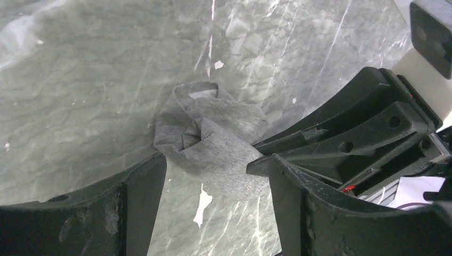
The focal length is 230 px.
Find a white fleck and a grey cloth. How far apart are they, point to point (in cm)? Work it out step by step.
White fleck: at (206, 198), depth ~ 21.8 cm
Grey cloth: at (209, 125), depth ~ 18.1 cm
Offset in the image plane ~ 6.9 cm
Depth offset = 21.8 - 18.1 = 3.7 cm
Straight-line distance = sqrt(offset in the image plane**2 + depth offset**2) = sqrt(6.9**2 + 3.7**2) = 7.8 cm
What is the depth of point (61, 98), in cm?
13.0
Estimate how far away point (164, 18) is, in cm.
15.3
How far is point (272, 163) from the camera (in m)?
0.134
